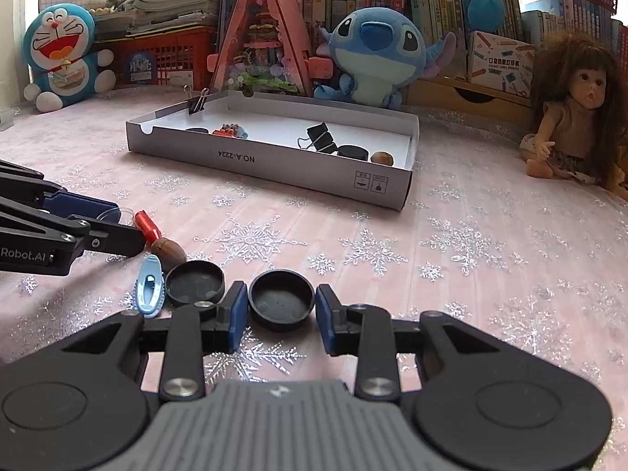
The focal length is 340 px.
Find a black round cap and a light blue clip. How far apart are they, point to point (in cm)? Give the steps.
Black round cap: pixel (282, 300), depth ≈ 15.5 cm
Light blue clip: pixel (149, 285), depth ≈ 16.9 cm
Difference across the image ≈ 7.1 cm
Depth difference = 16.9 − 15.5 = 1.4 cm
Distance = √(difference across the image² + depth difference²) = √(7.1² + 1.4²) = 7.2 cm
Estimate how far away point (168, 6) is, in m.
0.575
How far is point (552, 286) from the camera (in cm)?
18.0
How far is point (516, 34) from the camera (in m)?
0.451
